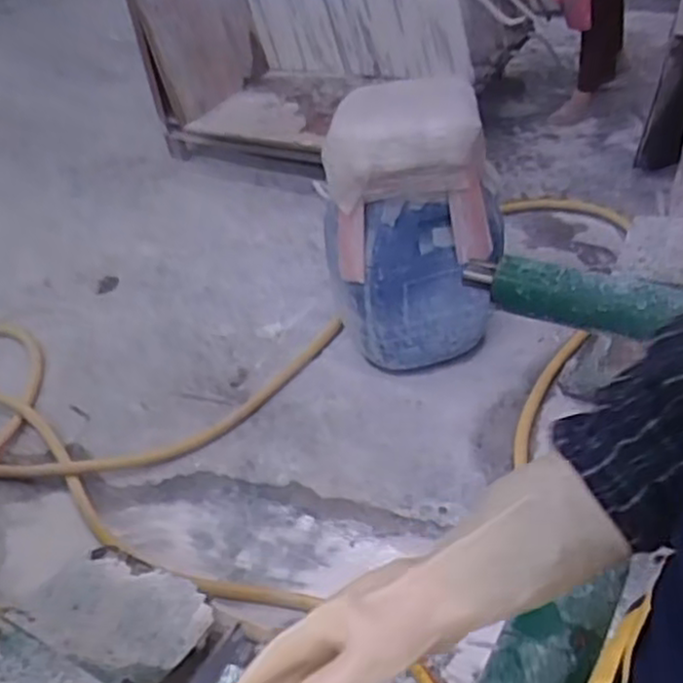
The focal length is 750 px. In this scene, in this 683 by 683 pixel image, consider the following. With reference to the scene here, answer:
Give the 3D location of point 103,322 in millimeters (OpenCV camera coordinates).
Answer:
(-677, -52, 2127)

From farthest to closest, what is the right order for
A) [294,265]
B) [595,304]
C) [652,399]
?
1. [294,265]
2. [595,304]
3. [652,399]

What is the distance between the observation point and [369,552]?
1535 mm

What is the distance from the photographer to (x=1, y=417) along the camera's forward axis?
1841 millimetres

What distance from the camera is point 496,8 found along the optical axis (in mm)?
2474

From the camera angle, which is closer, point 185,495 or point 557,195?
point 185,495

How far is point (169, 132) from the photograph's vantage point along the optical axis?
2.728 m

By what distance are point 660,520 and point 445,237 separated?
1.215 metres

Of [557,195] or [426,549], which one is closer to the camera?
[426,549]

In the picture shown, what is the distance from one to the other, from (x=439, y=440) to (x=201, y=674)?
2.891ft

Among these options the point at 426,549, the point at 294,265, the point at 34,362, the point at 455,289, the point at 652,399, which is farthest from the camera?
the point at 294,265

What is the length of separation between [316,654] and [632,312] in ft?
2.389

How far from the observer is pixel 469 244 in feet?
5.359

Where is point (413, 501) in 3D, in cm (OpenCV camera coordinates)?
(15.7, 34.8, 161.9)

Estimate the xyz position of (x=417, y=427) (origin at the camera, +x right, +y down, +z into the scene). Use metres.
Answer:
(0.181, 0.204, 1.774)

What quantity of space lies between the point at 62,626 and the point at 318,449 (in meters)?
0.800

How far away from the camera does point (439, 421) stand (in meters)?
1.773

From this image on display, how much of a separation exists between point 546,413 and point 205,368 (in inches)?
33.86

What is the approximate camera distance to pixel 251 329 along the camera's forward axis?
204.1cm

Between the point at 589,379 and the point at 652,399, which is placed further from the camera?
the point at 589,379

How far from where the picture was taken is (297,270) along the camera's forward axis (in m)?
2.230

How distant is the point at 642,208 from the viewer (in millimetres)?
2279

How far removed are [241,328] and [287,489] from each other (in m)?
0.572
